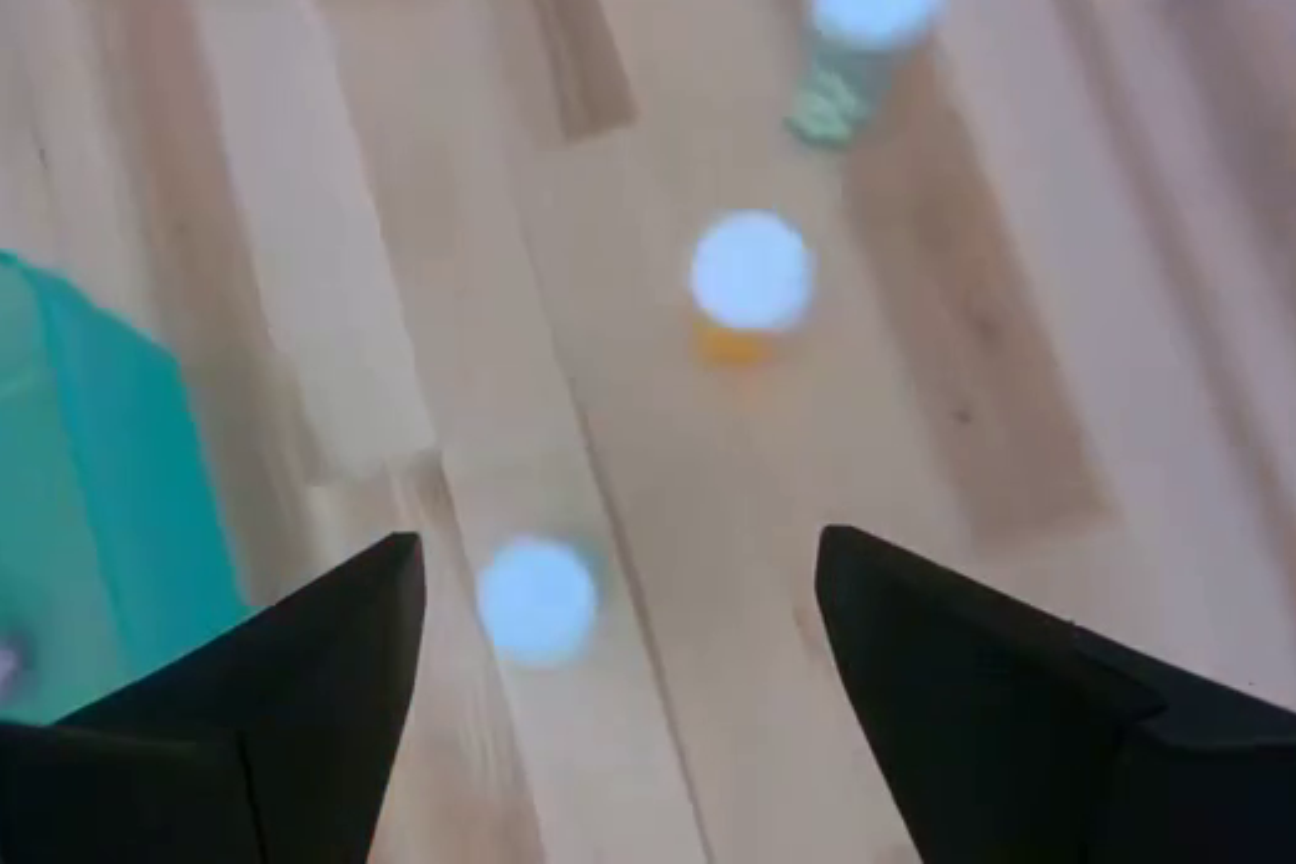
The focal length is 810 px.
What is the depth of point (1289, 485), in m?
0.213
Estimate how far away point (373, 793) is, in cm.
8.6
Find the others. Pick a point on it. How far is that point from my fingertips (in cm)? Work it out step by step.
Where the fingertips would meet: at (615, 565), depth ≈ 11.0 cm
Others: at (751, 266), depth ≈ 17.8 cm
Ahead = object depth − fingertip depth = 17.8 − 11.0 = 6.8 cm
Right of the fingertips ≈ 3.6 cm
Down from the fingertips ≈ -5.4 cm
Total distance = √(ahead² + right² + down²) = √(6.8² + 3.6² + (-5.4)²) = 9.4 cm
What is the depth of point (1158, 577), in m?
0.216
